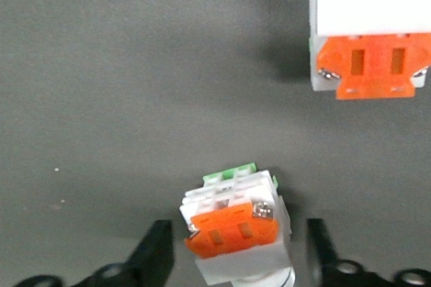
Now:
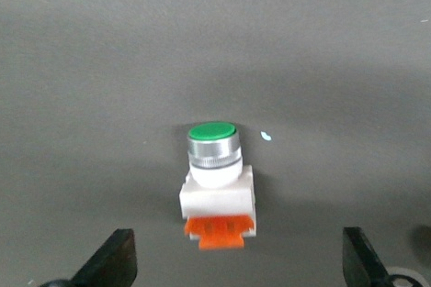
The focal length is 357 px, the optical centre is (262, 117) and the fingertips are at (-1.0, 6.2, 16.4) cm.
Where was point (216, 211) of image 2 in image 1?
[376, 25]
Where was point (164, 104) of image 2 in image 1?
out of view
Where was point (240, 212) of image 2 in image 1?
[419, 29]
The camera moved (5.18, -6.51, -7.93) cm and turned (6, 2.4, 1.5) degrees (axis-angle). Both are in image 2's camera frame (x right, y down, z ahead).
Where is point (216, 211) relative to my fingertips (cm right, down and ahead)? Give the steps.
Match in image 1: (376, 25)
Lens distortion: small
With the camera's turn undone = (376, 25) rotated by (-6, -2.4, -1.5) degrees = (356, 62)
Disparity in y = 62 − 211 = -149 px
Pixels from centre = 62 − 117 = -55 px
Depth = (focal length × move down − pixels from centre × move ahead) ÷ disparity = (357 × (-6.51) − (-55) × (-7.93)) ÷ (-149) = (-2324.07 − 436.15) ÷ (-149) = -2760.22 ÷ (-149) = 18.5 cm
Right of the camera = (x − centre x) × depth ÷ focal length = (216 − 262) × 18.5 ÷ 357 = -2.4 cm
Down from the camera = (y − centre y) × depth ÷ focal length = (211 − 117) × 18.5 ÷ 357 = 4.9 cm
From the fingertips = (right, down, depth) − fingertips = (-2.4, 4.9, 18.5) − (-1.0, 6.2, 16.4) = (-1.4, -1.3, 2.1) cm
If I closed now, would that point be between the fingertips? no
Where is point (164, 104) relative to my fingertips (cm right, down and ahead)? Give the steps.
Match in image 1: out of view, so can't triangulate
Depth ≈ 19.7 cm
Right of the camera = (x − centre x) × depth ÷ focal length = (164 − 262) × 19.7 ÷ 357 = -5.4 cm
Down from the camera = (y − centre y) × depth ÷ focal length = (104 − 117) × 19.7 ÷ 357 = -0.7 cm
From the fingertips = (right, down, depth) − fingertips = (-5.4, -0.7, 19.7) − (-1.0, 6.2, 16.4) = (-4.4, -6.9, 3.3) cm
If I closed now, would that point be between the fingertips? no
